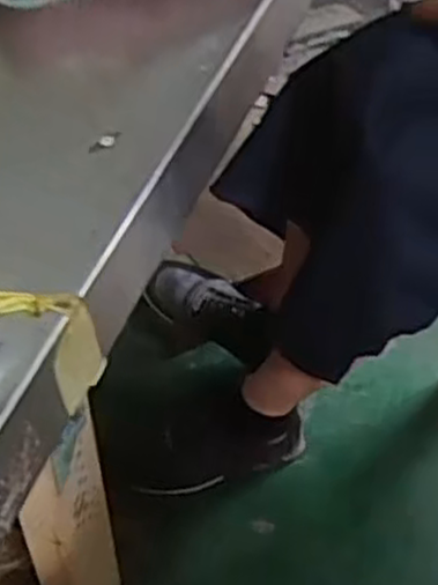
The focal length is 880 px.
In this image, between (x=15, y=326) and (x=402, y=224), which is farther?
(x=402, y=224)

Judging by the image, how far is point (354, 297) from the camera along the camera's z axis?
3.044 feet

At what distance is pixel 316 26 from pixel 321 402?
862mm

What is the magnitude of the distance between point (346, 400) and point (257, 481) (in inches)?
7.40

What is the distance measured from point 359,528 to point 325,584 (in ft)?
0.305

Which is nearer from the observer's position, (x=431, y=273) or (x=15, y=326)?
(x=15, y=326)

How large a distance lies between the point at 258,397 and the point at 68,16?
22.41 inches

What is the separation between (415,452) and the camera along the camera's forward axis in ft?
4.010

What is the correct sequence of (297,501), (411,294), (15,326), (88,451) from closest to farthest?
(15,326)
(88,451)
(411,294)
(297,501)

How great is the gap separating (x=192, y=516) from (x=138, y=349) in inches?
14.67

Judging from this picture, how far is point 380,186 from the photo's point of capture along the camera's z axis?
86.9cm

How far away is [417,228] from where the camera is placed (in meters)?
0.890

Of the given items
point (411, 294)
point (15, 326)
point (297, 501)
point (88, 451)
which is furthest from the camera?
point (297, 501)

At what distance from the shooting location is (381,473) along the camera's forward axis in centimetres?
119.2

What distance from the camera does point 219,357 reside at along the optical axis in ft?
4.410

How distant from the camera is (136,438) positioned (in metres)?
1.183

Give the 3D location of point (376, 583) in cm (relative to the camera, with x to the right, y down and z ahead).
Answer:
(19.6, 36.2, 107.5)

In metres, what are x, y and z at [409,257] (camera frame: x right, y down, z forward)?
(0.190, -0.033, 0.900)

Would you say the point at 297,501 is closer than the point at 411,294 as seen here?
No

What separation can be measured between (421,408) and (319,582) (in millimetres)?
319

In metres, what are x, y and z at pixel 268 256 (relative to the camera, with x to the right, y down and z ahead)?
(0.073, -0.052, 1.334)

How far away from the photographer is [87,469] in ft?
2.803

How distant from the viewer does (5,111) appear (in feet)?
1.966
